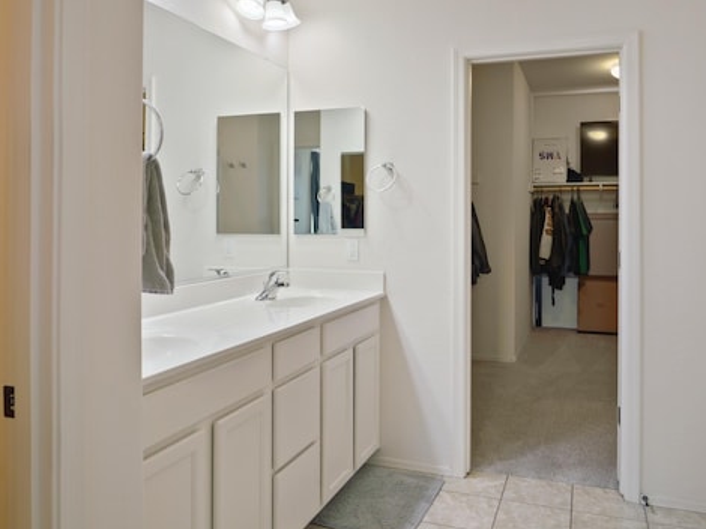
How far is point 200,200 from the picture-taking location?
2.41 meters

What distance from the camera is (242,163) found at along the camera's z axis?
2.71 m

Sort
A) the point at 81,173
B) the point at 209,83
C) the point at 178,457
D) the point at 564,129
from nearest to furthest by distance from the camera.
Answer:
the point at 81,173
the point at 178,457
the point at 209,83
the point at 564,129

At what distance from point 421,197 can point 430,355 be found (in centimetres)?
80

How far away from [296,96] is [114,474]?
240 cm

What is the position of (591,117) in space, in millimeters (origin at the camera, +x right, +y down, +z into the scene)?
(2738, -1683, 6176)

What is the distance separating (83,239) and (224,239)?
168 centimetres

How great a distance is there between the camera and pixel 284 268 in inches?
121

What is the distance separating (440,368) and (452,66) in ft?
4.96

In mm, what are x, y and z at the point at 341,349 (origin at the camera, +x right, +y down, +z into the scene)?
(-46, 365, 2457)

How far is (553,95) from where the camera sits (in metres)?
6.33

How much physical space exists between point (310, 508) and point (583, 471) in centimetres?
146

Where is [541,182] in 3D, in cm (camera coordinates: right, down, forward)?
(220, -95, 633)

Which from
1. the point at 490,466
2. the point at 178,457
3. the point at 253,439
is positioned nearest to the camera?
the point at 178,457

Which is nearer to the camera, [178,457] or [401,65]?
[178,457]

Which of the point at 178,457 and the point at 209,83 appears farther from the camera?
the point at 209,83

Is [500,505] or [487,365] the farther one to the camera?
[487,365]

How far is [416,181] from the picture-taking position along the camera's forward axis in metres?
2.81

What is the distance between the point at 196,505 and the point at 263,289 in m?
1.30

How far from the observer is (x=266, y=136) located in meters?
2.90

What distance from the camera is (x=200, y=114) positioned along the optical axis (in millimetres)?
2387

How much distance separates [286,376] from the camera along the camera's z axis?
202 centimetres

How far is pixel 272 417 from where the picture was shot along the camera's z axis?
6.39 ft
